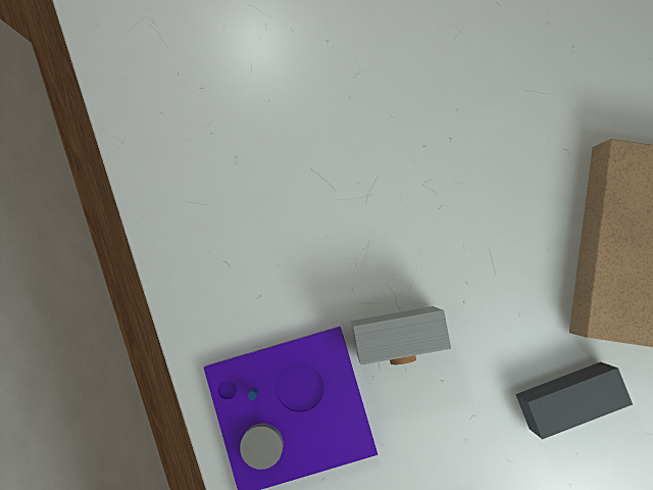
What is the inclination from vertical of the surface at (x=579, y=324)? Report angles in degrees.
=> approx. 0 deg
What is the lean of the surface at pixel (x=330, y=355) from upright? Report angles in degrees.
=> approx. 90 deg
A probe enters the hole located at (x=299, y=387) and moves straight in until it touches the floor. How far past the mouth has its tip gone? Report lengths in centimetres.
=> approx. 0.4 cm
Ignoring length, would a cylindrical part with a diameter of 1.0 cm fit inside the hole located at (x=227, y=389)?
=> yep
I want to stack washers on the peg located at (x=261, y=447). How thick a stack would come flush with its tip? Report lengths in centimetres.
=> approx. 1.1 cm
